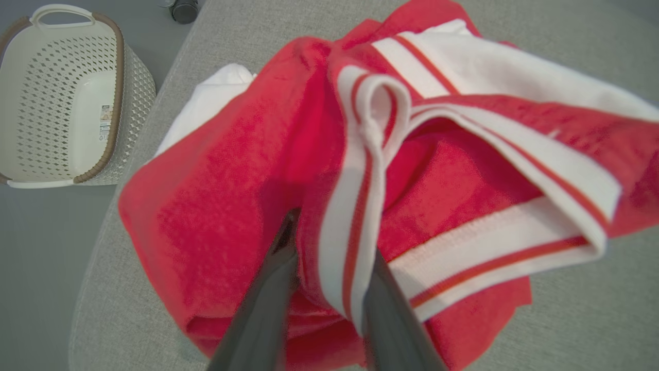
Q1. From the camera's point of view, which is nearer: the spot at <122, 249> or the spot at <218, 22>? Answer in a sentence.
A1. The spot at <122, 249> and the spot at <218, 22> differ in depth, and the closer of them is the spot at <122, 249>.

Q2. Less than 100 mm from the camera: is that where the spot at <169, 82> is?
A2. no

Q3. What is the distance between the camera and the spot at <589, 34>? Answer in a sentence.
A3. The camera is separated from the spot at <589, 34> by 208 mm.

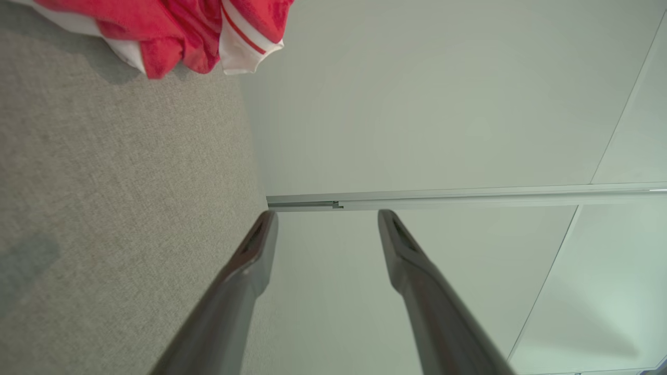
Q4. From the camera's point of view, which is nearer: the garment at <172, 31> or the spot at <291, 174>? Answer in a sentence.
A4. The garment at <172, 31> and the spot at <291, 174> differ in depth, and the closer of them is the garment at <172, 31>.

Q5. Less than 200 mm from the camera: is that where the spot at <72, 52> is?
A5. yes

Q6. What is the distance between the camera and the spot at <446, 66>? Answer in a sentence.
A6. The camera is separated from the spot at <446, 66> by 604 mm.

